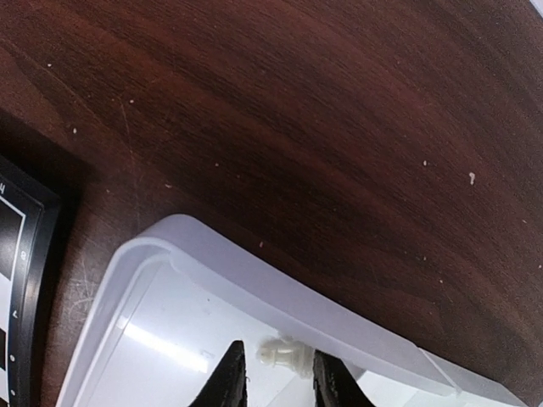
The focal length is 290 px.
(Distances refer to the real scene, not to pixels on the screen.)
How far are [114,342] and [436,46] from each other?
20.6 centimetres

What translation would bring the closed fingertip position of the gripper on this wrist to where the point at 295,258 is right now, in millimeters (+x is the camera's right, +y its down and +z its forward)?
(6, -32, 21)

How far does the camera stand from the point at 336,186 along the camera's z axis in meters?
0.112

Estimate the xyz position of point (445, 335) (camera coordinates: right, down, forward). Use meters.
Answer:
(0.097, 0.076, 0.132)

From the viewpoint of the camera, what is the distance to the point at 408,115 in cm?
11.3

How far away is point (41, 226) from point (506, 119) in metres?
0.228

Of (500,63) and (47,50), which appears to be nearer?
(47,50)

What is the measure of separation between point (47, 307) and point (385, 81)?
181 mm

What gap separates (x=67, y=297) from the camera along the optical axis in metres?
0.102

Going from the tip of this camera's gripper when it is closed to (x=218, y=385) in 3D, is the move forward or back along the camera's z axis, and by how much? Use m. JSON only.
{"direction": "back", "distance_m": 0.028}

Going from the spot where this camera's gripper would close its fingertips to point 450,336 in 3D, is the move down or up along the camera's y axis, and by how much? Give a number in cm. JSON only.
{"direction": "down", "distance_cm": 2.3}

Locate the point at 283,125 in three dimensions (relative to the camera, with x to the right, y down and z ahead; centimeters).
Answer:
(0.3, -2.9, 10.6)

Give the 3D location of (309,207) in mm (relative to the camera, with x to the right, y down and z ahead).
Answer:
(13, 2, 111)

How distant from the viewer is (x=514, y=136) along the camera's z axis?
0.407 ft

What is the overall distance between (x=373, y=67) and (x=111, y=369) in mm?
182

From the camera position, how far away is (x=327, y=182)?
11.1 cm

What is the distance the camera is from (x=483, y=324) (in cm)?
13.7

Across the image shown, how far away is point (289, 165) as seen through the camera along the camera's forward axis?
10.8 cm

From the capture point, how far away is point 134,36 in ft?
0.306

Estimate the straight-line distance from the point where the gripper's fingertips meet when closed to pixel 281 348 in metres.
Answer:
0.023

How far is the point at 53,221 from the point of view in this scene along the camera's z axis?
8.4 cm

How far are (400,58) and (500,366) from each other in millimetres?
227

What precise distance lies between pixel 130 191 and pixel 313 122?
0.075 metres
